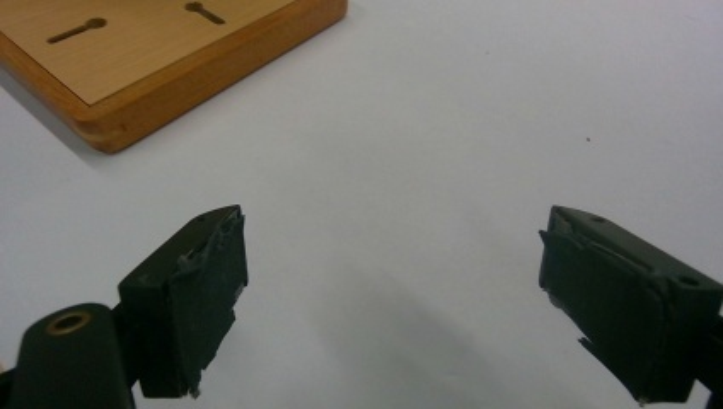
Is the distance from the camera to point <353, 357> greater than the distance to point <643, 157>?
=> No
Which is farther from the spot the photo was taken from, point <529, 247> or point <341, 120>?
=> point <341, 120>
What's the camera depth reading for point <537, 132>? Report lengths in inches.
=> 7.6
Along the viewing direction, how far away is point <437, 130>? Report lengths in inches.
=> 7.4
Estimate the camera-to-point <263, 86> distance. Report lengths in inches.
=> 7.8
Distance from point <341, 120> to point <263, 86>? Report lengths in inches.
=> 1.9
